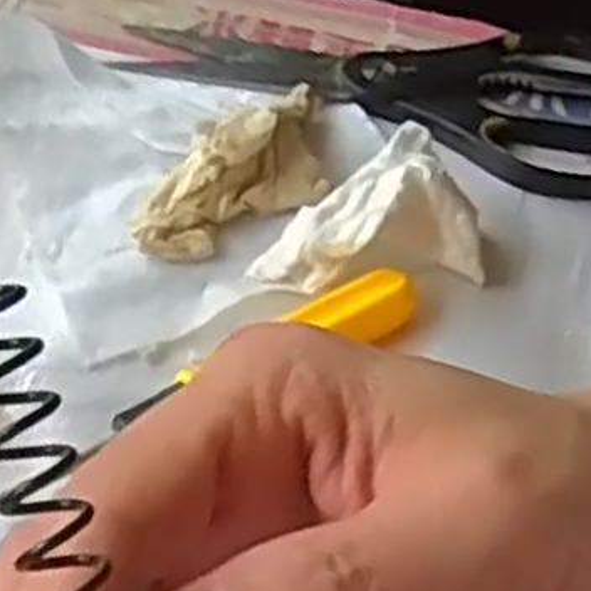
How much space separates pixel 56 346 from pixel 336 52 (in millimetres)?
195

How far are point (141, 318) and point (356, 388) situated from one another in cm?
17.9

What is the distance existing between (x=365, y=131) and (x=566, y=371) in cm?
13.0

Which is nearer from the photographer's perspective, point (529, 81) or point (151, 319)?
point (151, 319)

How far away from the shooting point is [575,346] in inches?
15.20

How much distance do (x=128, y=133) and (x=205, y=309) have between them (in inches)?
3.40

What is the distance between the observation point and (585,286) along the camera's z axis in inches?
15.91

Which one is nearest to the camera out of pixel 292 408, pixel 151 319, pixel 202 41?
pixel 292 408

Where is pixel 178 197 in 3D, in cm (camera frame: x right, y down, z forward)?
(-3.8, -3.3, 40.4)

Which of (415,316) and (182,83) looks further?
(182,83)

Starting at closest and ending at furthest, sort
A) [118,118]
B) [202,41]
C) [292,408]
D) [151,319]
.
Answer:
1. [292,408]
2. [151,319]
3. [118,118]
4. [202,41]

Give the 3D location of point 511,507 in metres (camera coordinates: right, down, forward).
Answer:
(0.033, 0.032, 0.185)

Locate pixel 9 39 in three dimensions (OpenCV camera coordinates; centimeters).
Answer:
(-10.8, -9.7, 46.5)

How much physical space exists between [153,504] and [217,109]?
0.926 feet

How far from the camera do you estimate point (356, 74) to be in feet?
1.556

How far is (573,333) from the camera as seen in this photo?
0.391m

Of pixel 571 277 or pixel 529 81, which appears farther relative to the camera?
pixel 529 81

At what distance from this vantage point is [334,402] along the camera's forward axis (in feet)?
0.682

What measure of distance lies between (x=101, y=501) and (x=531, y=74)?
0.339 meters

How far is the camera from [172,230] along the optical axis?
1.308ft

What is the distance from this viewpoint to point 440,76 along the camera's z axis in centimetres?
47.7

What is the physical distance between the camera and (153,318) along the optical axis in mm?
379

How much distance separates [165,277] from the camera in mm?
393
